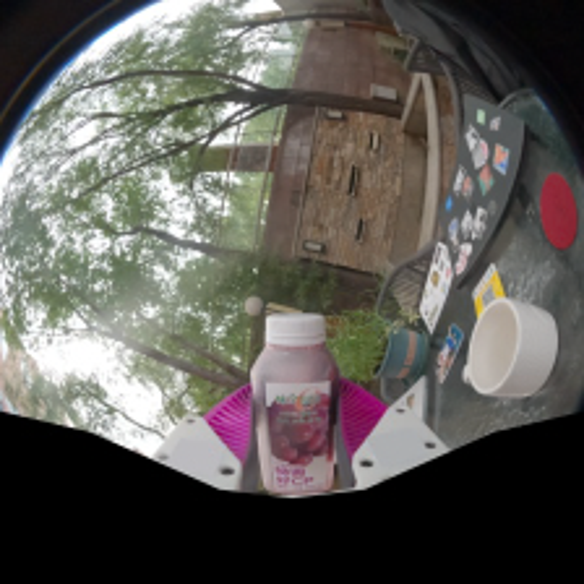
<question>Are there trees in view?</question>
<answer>Yes, there are trees in view.</answer>
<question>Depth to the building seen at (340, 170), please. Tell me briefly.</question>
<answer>It's roughly 3.00 m from the lens.</answer>
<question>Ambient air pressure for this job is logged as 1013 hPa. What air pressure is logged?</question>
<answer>The logged air pressure is 1013 hPa.</answer>
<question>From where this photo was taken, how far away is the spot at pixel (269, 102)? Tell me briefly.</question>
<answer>Roughly 2.81 m from the viewpoint.</answer>
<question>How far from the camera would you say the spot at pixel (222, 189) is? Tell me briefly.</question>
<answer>Roughly 3.54 m.</answer>
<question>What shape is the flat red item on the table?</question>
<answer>Round, like a disc.</answer>
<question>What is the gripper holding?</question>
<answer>The gripper is holding a plastic bottle with a white cap.</answer>
